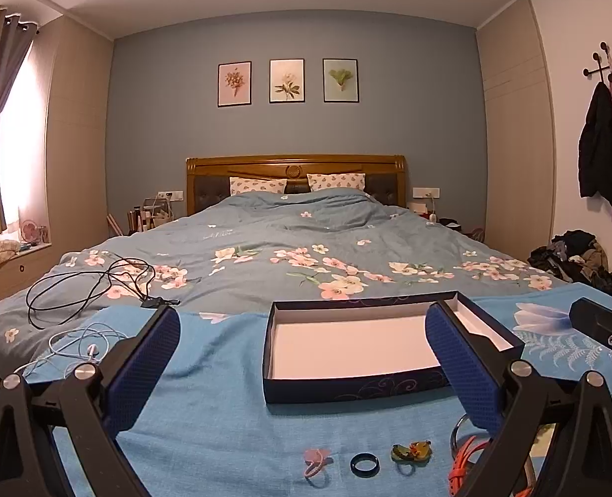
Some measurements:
- the surface at <167, 64> depth: 221 centimeters
- less depth (the surface at <543, 197> vs the surface at <510, 162>): the surface at <543, 197>
- camera proximity the surface at <139, 18> vs the surface at <124, 288>: the surface at <124, 288>
- the surface at <510, 162> distance from the surface at <124, 288>: 269 centimeters
